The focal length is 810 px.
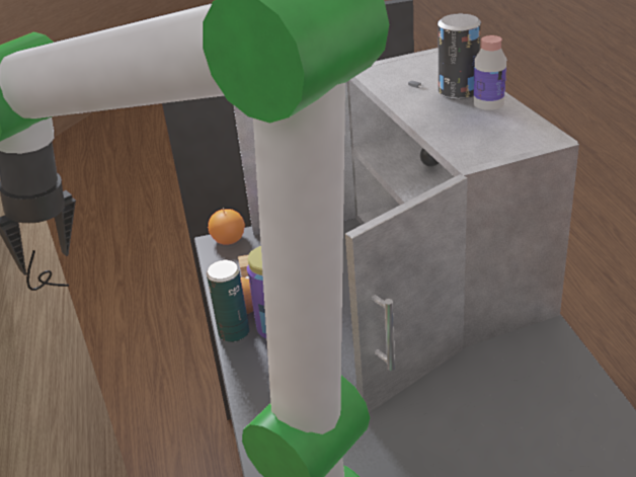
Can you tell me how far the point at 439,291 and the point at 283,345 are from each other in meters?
0.408

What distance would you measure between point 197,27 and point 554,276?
79.8 cm

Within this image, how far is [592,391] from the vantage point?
118.8 centimetres

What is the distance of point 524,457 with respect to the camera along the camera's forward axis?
110.0 cm

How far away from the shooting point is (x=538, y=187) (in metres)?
1.168

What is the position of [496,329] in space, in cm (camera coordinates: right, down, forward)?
(28.7, 14.6, 129.4)

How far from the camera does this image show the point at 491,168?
1118 mm

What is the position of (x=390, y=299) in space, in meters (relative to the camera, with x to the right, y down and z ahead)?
(0.095, 0.080, 1.058)

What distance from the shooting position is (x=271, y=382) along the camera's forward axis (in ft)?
2.895

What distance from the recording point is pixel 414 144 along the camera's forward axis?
4.959 ft

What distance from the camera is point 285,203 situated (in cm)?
71.1

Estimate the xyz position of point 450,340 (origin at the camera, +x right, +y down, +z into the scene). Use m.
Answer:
(0.204, 0.158, 1.246)

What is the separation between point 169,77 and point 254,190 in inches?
32.19

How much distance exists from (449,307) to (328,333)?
429 mm

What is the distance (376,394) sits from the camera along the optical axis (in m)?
1.179

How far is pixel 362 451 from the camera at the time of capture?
113.3 centimetres
